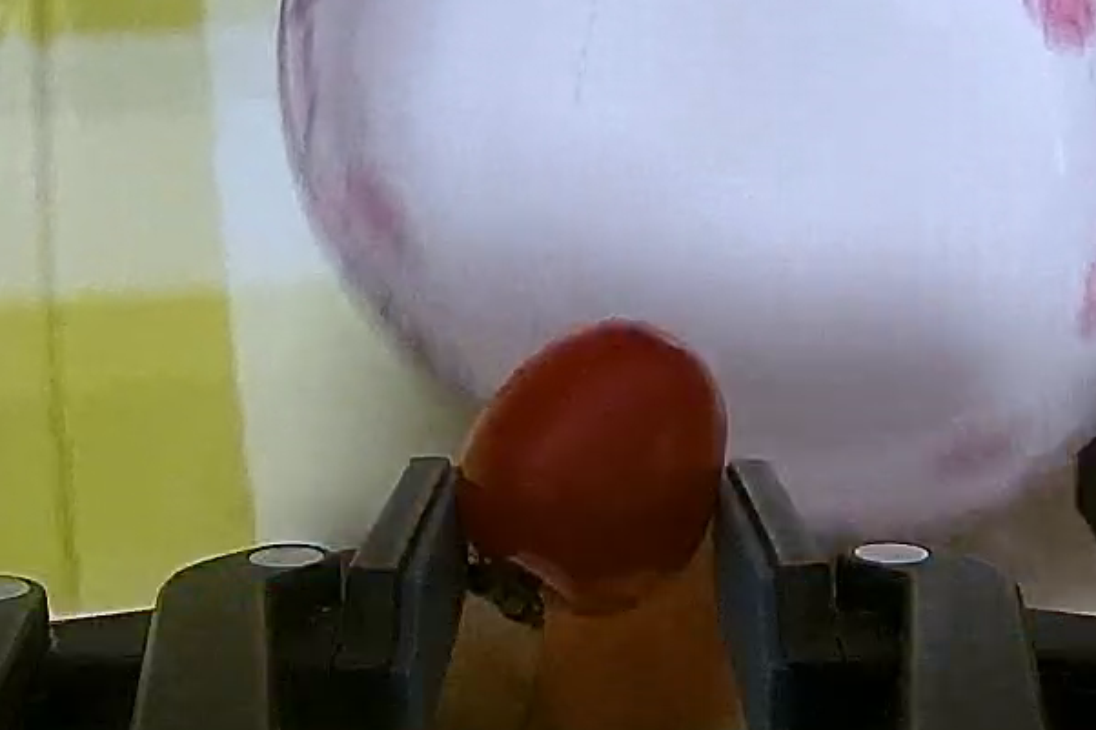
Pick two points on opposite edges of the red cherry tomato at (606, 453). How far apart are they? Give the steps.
Actual size ≈ 2.9 cm
Edges: (531, 570), (676, 345)
Size in the image = √((676 - 531)² + (570 - 345)²) = 268 px
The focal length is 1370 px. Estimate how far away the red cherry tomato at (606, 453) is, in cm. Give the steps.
Distance from the camera = focal length · actual size / size in the image = 1370 · 2.9 / 268 = 14.8 cm
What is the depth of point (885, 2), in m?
0.290
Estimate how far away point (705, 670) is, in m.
0.194
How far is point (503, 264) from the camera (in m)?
0.238
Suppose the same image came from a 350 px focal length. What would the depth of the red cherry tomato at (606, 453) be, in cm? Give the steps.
Distance from the camera = focal length · actual size / size in the image = 350 · 2.9 / 268 = 3.8 cm
